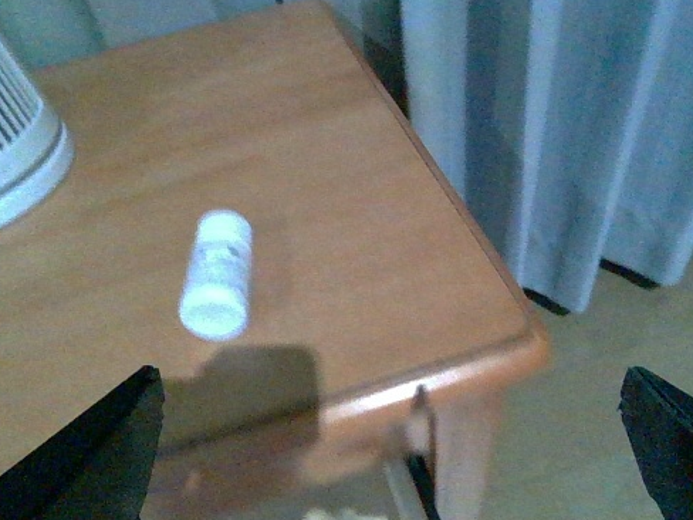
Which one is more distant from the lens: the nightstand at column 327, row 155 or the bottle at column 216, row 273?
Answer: the nightstand
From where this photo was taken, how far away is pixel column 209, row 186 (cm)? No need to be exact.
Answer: about 35 cm
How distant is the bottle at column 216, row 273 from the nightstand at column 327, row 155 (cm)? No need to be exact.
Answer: about 13 cm
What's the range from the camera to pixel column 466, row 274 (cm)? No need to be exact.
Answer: about 28 cm
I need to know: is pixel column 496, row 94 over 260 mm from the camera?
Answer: yep
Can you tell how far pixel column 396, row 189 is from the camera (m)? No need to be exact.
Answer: about 0.33 m
